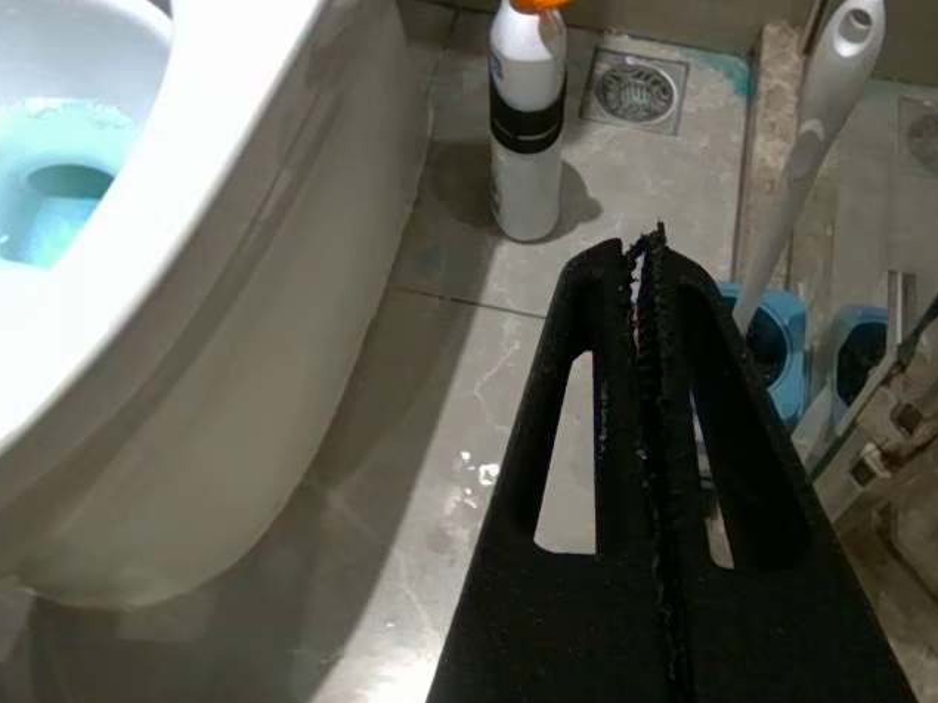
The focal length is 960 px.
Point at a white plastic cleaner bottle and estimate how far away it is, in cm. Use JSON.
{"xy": [529, 28], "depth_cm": 67.8}
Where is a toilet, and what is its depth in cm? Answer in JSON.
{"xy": [11, 132], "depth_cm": 60.1}
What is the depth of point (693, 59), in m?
0.991
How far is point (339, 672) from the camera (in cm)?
68.4
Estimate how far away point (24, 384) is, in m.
0.348
